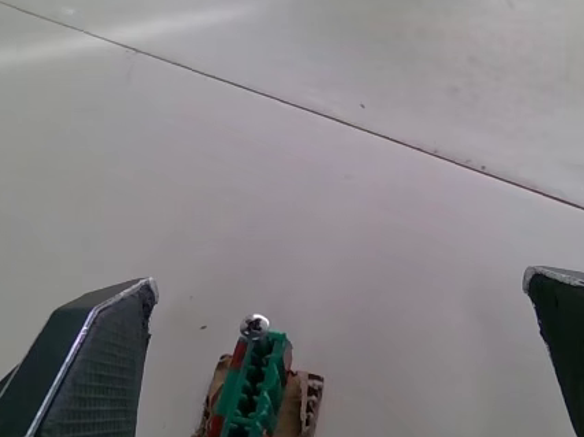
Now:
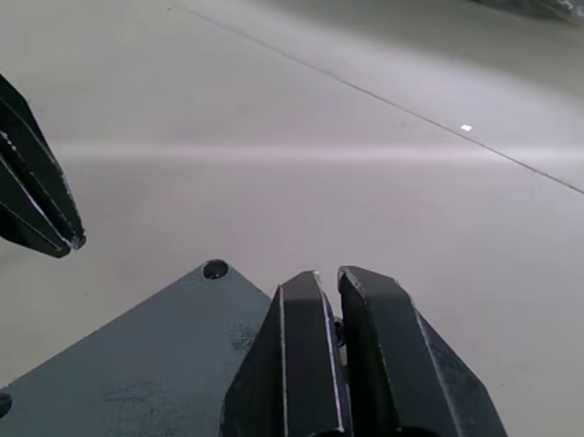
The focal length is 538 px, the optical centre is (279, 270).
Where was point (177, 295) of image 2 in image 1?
out of view
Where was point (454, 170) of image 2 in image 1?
[38, 69]
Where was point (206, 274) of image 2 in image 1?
out of view
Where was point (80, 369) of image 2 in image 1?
out of view
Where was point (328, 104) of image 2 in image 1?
out of view
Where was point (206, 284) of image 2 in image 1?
out of view
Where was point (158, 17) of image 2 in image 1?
out of view
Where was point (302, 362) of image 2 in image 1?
on the gripper
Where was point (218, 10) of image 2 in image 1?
out of view
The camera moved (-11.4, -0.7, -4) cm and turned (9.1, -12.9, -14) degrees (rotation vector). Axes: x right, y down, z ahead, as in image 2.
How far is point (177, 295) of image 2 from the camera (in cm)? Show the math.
In image 1: out of view, so can't triangulate
Estimated depth ≈ 14.1 cm
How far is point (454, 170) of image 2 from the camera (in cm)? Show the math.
In image 1: (38, 69)
Lens distortion: small
With the camera's turn undone = (38, 69) rotated by (-9.1, 12.9, 14) degrees = (218, 138)
Disparity in x = 218 − 454 = -236 px
Pixels from centre = 218 − 279 = -61 px
Depth = (focal length × move right − pixels from centre × move ahead) ÷ disparity = (538 × (-11.4) − (-61) × (-4)) ÷ (-236) = (-6133.2 − 244) ÷ (-236) = -6377.2 ÷ (-236) = 27.0 cm
